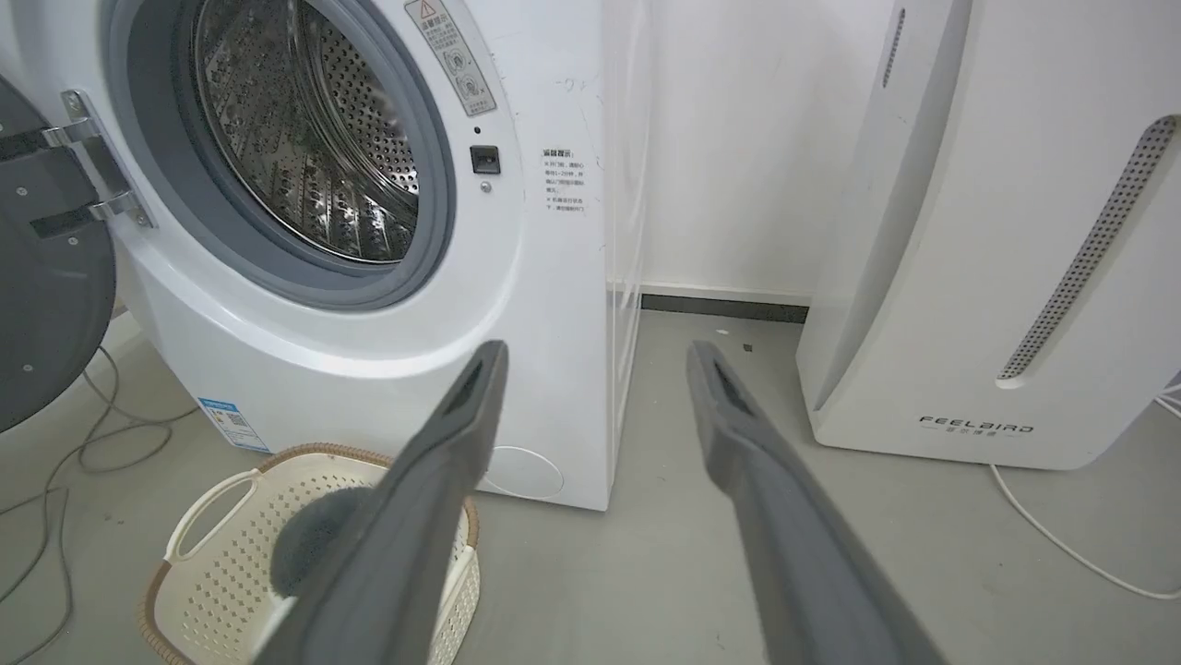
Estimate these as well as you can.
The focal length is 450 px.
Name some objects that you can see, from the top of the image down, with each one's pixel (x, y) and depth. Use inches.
1. white washing machine: [315, 212]; 23.3 in
2. white Feelbaird appliance: [996, 285]; 18.4 in
3. dark gray cloth: [306, 537]; 18.9 in
4. beige laundry basket: [210, 603]; 18.5 in

